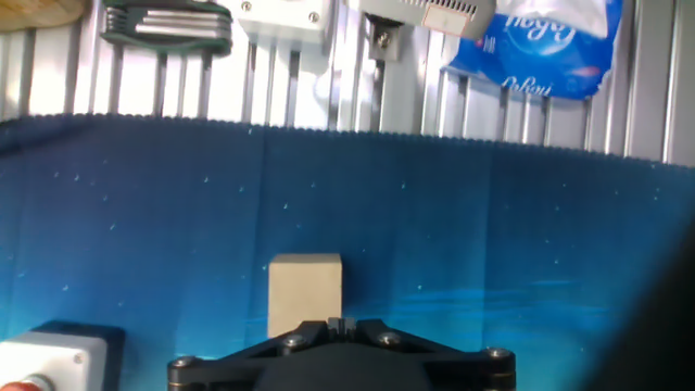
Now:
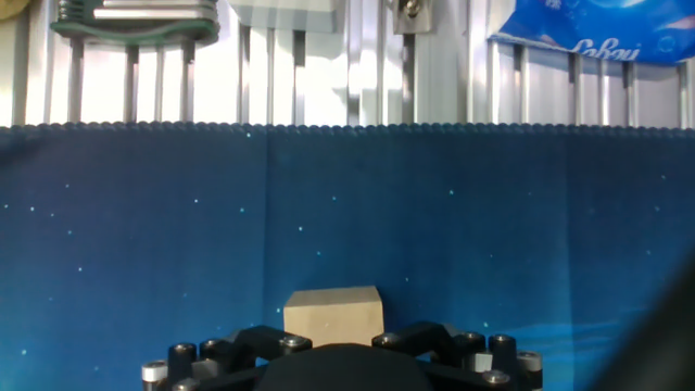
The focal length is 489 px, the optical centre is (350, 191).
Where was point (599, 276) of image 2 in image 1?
[509, 257]
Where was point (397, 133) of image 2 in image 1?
[365, 138]
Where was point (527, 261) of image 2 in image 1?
[455, 242]
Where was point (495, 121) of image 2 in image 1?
[440, 134]
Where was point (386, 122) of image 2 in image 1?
[357, 129]
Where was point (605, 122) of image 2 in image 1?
[524, 140]
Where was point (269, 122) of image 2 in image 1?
[266, 122]
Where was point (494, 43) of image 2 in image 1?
[445, 73]
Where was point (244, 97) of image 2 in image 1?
[248, 101]
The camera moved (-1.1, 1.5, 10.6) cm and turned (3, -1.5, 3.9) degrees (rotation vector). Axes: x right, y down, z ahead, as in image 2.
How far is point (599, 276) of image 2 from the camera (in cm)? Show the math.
In image 1: (509, 257)
Lens distortion: small
With the camera's turn undone = (509, 257) rotated by (-3, 1.5, -3.9) degrees = (530, 272)
Shift in x = 530 - 599 = -69 px
Pixels from centre = 530 - 350 = 180 px
Depth = (focal length × move right - pixels from centre × move ahead) / shift = (489 × (-1.1) - 180 × 10.6) / (-69) = (-537.9 - 1908) / (-69) = -2445.9 / (-69) = 35.4 cm
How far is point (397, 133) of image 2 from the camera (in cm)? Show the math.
In image 1: (365, 138)
Lens distortion: small
With the camera's turn undone = (365, 138) rotated by (-3, 1.5, -3.9) degrees = (375, 162)
Shift in y = 162 - 133 = 29 px
Pixels from centre = 162 - 191 = -29 px
Depth = (focal length × move down - pixels from centre × move ahead) / shift = (489 × 1.5 - (-29) × 10.6) / 29 = (733.5 - (-307.4)) / 29 = 1040.9 / 29 = 35.9 cm
